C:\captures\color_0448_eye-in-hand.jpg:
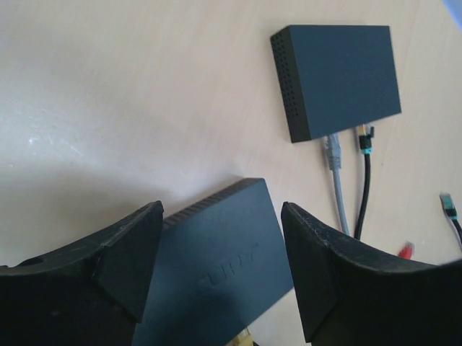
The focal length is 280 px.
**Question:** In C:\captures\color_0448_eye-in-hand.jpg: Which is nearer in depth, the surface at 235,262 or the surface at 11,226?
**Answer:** surface at 11,226

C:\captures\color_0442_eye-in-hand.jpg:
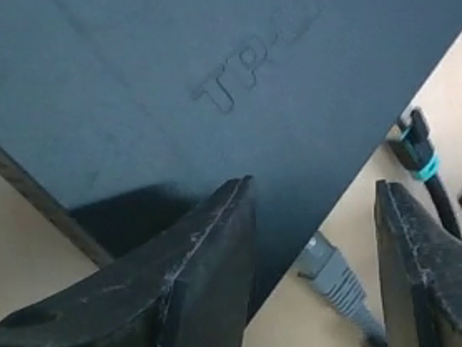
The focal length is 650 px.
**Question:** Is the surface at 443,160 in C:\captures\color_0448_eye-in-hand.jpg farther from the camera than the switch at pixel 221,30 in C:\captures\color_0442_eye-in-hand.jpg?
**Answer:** yes

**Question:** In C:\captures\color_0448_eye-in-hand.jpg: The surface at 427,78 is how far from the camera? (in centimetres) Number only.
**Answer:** 41.0

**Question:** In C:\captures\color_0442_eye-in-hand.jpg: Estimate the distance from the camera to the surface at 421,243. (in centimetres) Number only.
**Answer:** 9.9

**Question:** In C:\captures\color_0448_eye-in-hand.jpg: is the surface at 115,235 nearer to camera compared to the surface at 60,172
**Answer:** yes

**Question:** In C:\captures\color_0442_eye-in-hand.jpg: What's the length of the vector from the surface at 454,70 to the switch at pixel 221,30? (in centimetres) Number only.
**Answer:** 12.6

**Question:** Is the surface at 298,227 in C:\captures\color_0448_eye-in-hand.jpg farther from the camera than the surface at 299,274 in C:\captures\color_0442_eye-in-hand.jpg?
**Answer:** no

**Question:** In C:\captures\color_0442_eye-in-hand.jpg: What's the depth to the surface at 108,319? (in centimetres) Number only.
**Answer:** 7.6

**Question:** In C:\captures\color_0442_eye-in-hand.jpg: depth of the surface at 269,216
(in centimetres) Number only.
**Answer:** 17.5

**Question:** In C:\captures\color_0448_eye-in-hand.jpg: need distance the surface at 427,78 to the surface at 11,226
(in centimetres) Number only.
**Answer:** 51.2

